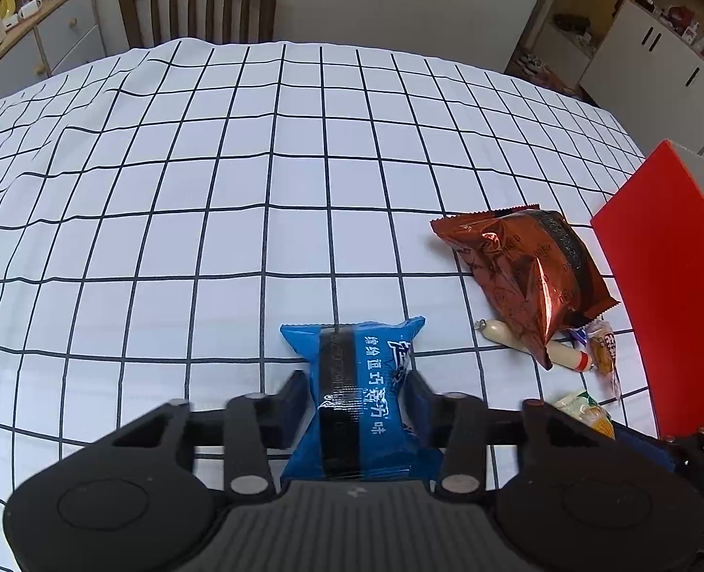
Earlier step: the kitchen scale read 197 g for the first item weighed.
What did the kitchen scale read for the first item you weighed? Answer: 197 g
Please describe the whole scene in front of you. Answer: A table is covered with a white cloth marked with a grid of black lines, and a black gripper reaches in from the bottom around a small packet. To the right are a shiny brown wrapper, a thin beige stick-shaped item, some smaller wrapped items and a large red object. White cabinets and part of a wooden chair are visible in the background.
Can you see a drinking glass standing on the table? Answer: No
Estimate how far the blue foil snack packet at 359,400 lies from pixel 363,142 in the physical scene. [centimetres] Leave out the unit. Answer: 19.5
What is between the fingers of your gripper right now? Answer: A blue packet
